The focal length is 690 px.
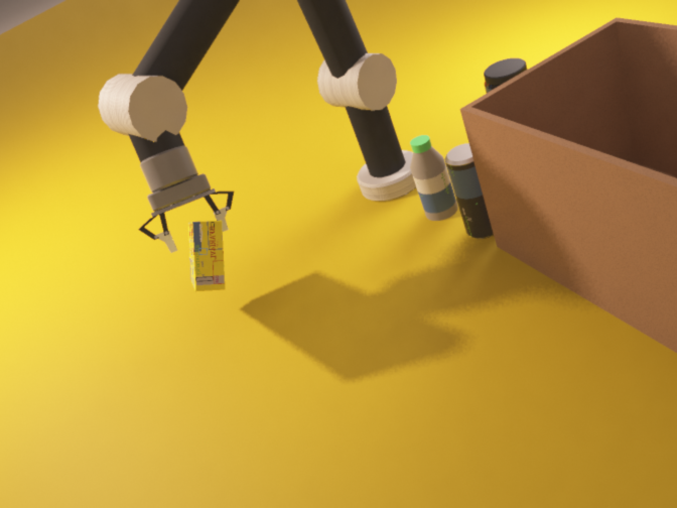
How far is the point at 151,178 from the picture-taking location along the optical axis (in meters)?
0.946

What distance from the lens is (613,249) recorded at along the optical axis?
737 millimetres

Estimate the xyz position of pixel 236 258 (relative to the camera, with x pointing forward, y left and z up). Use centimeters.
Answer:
(120.4, 17.7, -0.8)

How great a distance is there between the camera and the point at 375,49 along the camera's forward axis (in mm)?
1801

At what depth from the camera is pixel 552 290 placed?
34.44 inches

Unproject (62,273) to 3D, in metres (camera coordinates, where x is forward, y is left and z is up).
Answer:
(1.389, 0.552, -0.039)

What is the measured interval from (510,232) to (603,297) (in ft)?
0.535

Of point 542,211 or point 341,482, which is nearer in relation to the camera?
point 341,482

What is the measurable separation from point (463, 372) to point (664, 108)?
447mm

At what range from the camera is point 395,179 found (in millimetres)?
1160

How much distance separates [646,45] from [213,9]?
1.853 feet

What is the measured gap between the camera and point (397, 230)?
1.102 m

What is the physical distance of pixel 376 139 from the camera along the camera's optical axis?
1138mm

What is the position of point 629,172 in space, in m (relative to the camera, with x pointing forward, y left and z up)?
(0.648, -0.271, 0.076)

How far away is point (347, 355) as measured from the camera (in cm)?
91.0

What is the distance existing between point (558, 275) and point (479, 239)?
164 millimetres

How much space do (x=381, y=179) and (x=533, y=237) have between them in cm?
36.2

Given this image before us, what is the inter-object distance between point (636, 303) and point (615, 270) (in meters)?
0.042

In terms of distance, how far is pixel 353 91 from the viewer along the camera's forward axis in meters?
1.068
